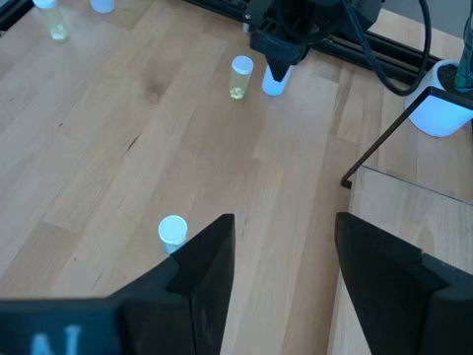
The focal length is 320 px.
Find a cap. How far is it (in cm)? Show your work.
Pixel: (173, 226)
Edges: (173, 215), (173, 244)
Size in the image = 244 - 215 = 29 px
Real size ≈ 2.7 cm
Distance from the camera = focal length × real size / size in the image = 320 × 2.7 / 29 = 29.8 cm
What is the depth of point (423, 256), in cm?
7.1
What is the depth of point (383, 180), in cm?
39.0
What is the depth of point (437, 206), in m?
0.387
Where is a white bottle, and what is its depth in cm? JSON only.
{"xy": [55, 14], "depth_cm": 41.7}
